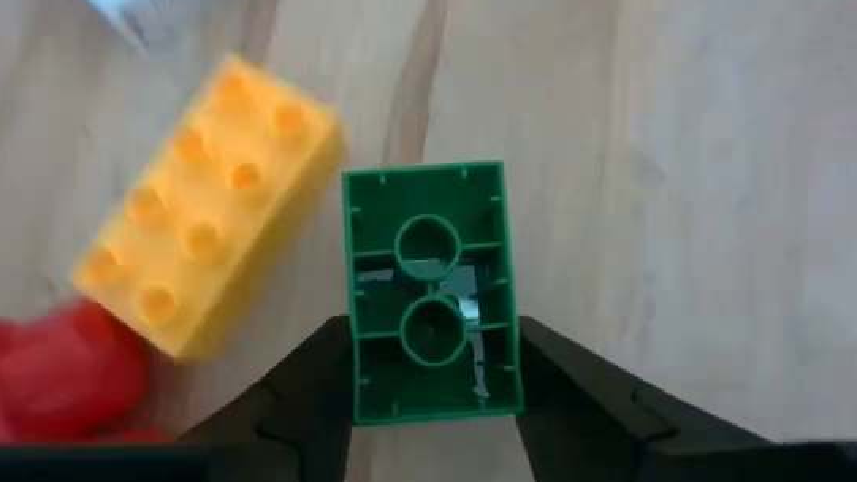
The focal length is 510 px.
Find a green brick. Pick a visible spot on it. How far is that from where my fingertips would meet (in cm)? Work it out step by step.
Where the fingertips would meet: pixel (429, 336), depth ~ 10.9 cm
Green brick: pixel (428, 237), depth ~ 9.8 cm
Forward = object depth - fingertip depth = 9.8 - 10.9 = -1.1 cm
Right of the fingertips ~ -0.1 cm
Down from the fingertips ~ -2.1 cm
Straight-line distance = sqrt(forward**2 + right**2 + down**2) = sqrt((-1.1)**2 + (-0.1)**2 + (-2.1)**2) = 2.4 cm
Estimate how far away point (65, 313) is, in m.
0.106
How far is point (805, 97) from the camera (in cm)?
12.7
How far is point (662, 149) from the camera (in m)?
0.127
